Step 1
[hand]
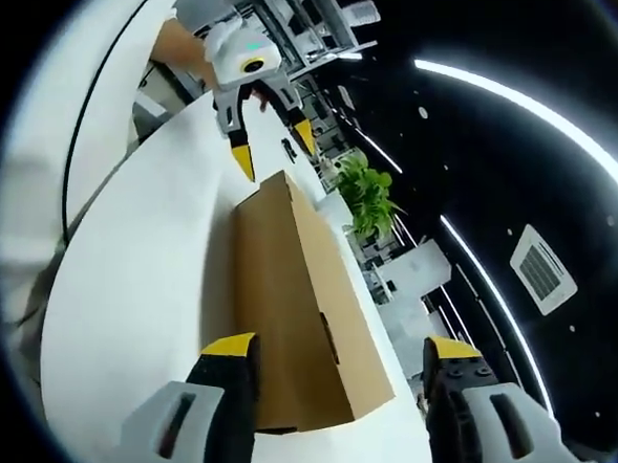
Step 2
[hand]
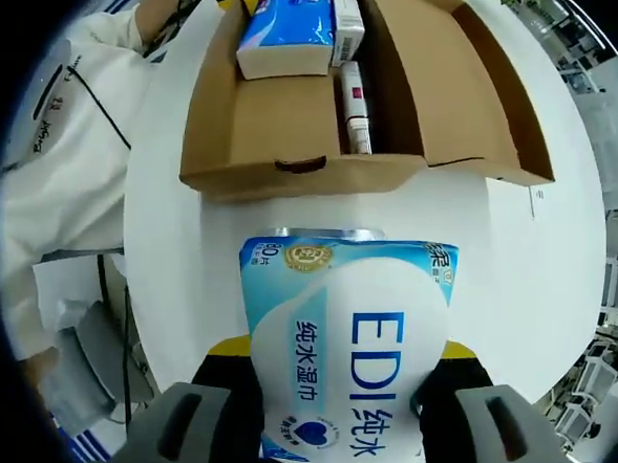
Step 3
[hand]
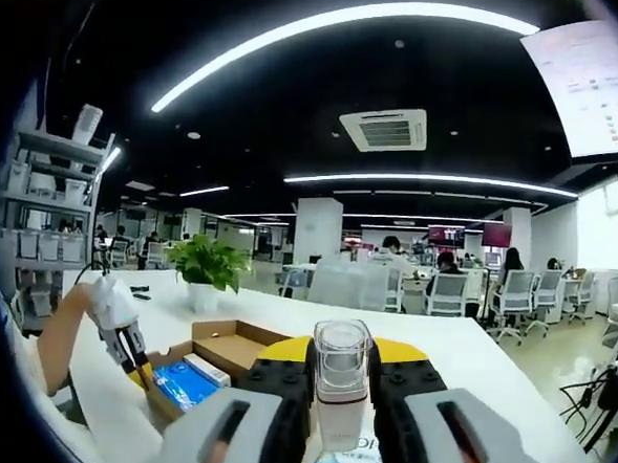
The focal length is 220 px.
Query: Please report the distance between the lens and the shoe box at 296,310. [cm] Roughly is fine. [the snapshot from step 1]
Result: 16 cm.
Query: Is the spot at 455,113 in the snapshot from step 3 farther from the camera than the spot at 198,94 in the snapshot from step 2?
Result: Yep.
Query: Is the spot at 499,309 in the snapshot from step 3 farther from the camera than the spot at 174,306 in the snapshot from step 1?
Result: Yep.
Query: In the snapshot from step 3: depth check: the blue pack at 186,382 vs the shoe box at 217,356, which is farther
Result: The shoe box.
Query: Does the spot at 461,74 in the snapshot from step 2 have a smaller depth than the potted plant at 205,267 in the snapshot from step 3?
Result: Yep.
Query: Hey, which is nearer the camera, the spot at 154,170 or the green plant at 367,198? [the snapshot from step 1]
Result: The spot at 154,170.
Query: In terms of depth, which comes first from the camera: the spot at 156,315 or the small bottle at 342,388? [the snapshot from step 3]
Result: The small bottle at 342,388.
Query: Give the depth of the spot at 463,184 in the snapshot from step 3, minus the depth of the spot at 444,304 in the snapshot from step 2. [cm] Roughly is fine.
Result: 349 cm.
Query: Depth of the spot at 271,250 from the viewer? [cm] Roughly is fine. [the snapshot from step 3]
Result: 497 cm.
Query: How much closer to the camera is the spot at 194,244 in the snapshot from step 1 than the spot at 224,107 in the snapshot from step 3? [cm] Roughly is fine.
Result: 209 cm.
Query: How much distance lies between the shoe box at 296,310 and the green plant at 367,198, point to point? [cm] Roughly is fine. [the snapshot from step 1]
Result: 73 cm.
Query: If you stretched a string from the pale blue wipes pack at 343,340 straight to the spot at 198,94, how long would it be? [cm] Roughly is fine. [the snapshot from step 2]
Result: 18 cm.
